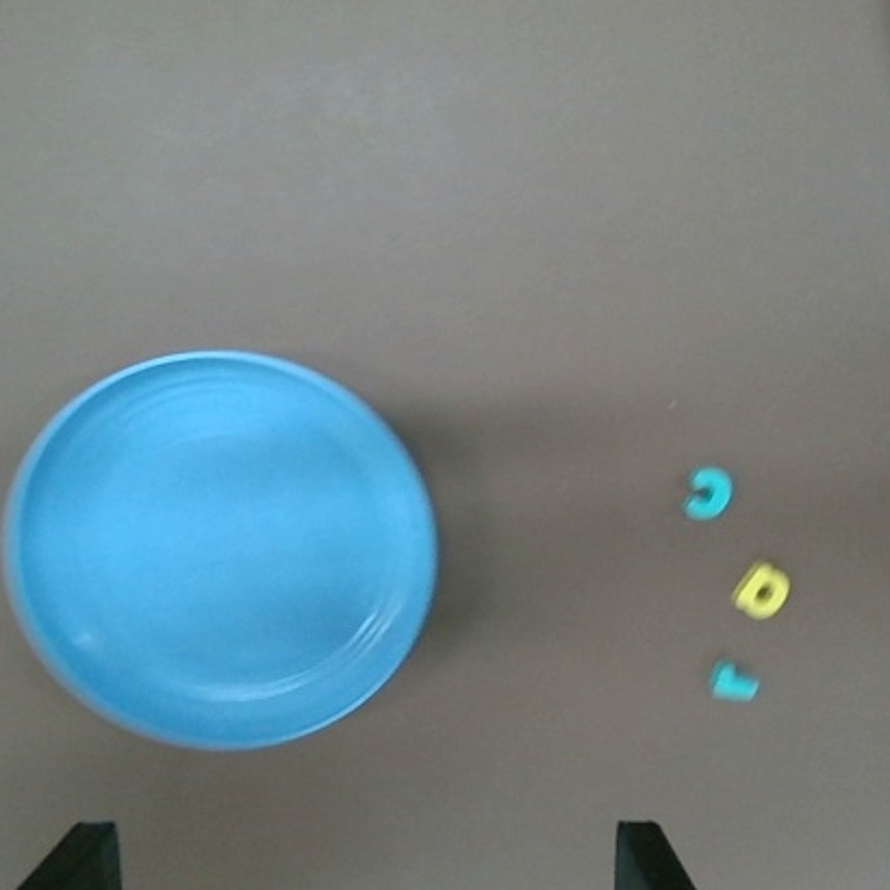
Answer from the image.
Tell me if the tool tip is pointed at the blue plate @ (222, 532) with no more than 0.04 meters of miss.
No.

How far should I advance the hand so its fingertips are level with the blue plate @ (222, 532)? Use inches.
10.0

